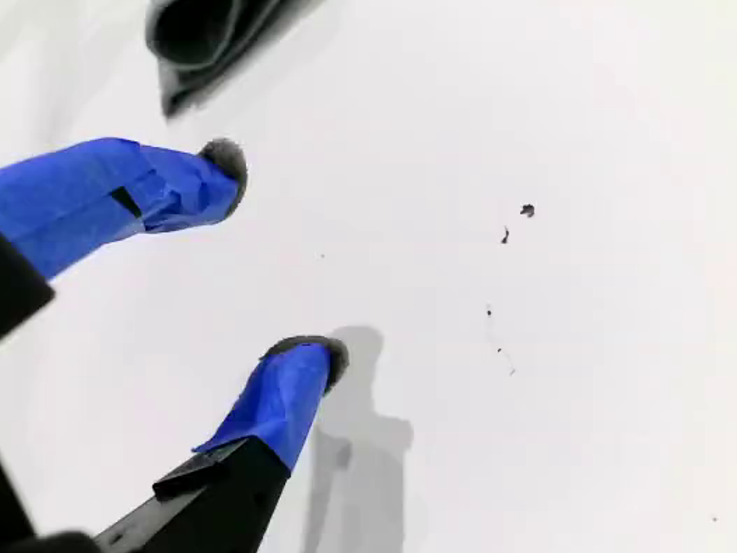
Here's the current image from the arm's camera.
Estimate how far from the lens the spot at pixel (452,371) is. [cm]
15.1 centimetres.
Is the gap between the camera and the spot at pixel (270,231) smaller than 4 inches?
No
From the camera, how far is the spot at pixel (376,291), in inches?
Estimated at 6.8 inches.
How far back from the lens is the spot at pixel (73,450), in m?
0.230 metres or so.
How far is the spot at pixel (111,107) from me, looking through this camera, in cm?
It's about 30.2 centimetres away.
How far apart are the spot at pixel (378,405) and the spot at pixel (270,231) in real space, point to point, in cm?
~7.3 centimetres
